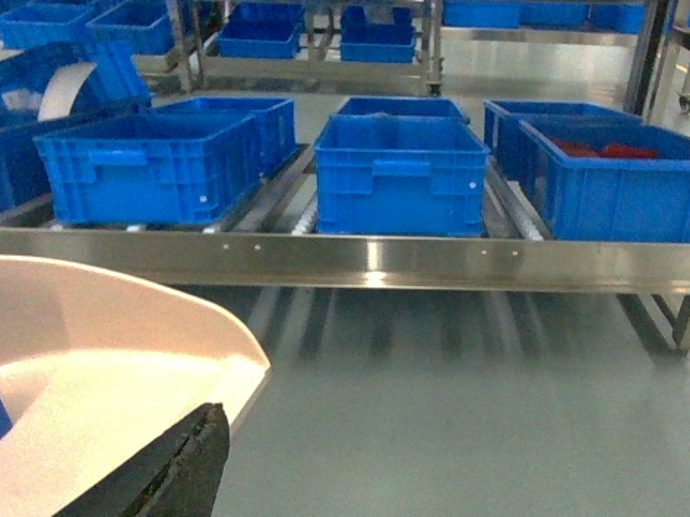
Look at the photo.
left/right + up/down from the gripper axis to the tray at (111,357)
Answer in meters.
left: 0.167 and down: 0.107

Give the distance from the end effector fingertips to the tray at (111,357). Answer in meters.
0.255

